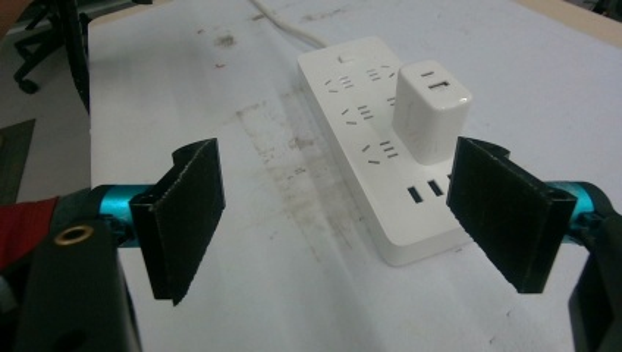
Question: The charger at (429, 110) — depth (cm)? No need to be exact. Spell it out.
Answer: Eighteen centimetres.

Question: gripper aperture needed for the charger at (429, 110) (cm)? No need to be exact. Spell it out.
Answer: Five centimetres.

